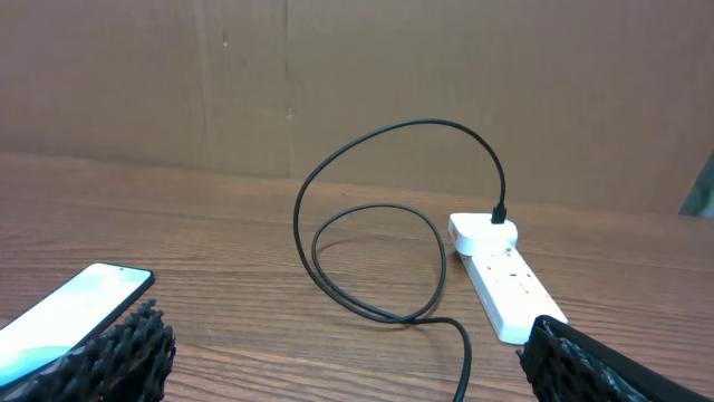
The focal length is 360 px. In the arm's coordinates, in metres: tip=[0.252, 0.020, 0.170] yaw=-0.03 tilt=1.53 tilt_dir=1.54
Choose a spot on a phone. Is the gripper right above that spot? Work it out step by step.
Phone: pixel (75, 313)
Spot straight below the gripper: below the image
Gap right in the image ≈ -0.243 m
Gap up in the image ≈ 0.171 m
Image right, in the arm's axes = (cos(yaw), sin(yaw)) = (cos(-0.03), sin(-0.03)) = (1.000, -0.030)
Image up, in the arm's axes = (-sin(yaw), cos(yaw)) = (0.030, 1.000)
Move = gap right · image right + gap up · image up = -0.243 · (1.000, -0.030) + 0.171 · (0.030, 1.000) = (-0.238, 0.178) m
New position = tip + move = (0.252, 0.020) + (-0.238, 0.178) = (0.014, 0.198) m
Length of the move = √((-0.238)² + 0.178²) = 0.297 m
Lined up (within 0.02 m)? 0.297 ≥ 0.02, so no
